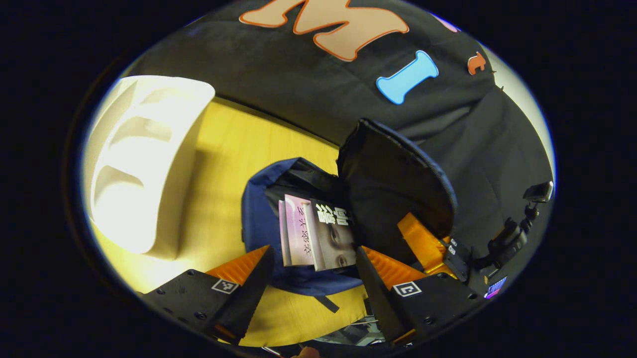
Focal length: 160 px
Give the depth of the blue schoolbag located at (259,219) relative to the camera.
275 mm

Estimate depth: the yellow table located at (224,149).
339 mm

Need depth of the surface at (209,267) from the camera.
195 mm

